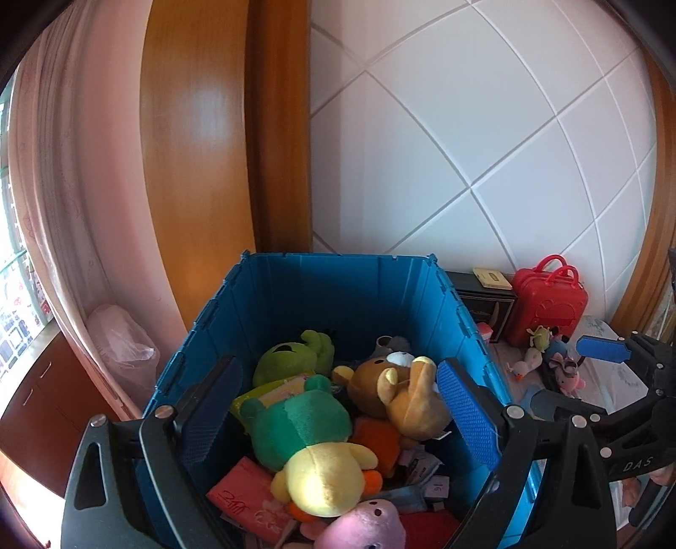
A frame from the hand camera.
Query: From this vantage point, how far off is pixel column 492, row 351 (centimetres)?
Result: 67.2 centimetres
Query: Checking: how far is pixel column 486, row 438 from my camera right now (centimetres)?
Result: 6.3 centimetres
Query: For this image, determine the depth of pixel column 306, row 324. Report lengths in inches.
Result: 23.8 inches
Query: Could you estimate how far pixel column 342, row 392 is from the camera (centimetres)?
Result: 37.9 centimetres
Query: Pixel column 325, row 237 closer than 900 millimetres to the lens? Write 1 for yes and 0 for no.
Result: 1
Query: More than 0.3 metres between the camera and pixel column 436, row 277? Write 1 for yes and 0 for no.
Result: 1
